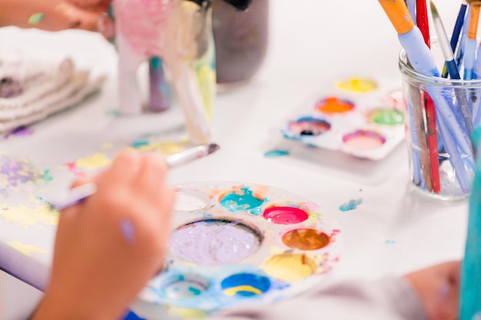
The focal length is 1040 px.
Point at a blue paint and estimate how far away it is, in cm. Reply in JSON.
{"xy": [246, 284], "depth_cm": 80.5}
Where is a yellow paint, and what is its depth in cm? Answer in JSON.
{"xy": [289, 267], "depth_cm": 81.4}
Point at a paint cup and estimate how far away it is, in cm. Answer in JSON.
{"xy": [440, 130], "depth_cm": 87.9}
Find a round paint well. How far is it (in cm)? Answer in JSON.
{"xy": [214, 242], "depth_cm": 85.1}
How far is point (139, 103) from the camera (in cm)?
109.1
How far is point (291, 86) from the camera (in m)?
1.146
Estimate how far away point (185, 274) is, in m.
0.812
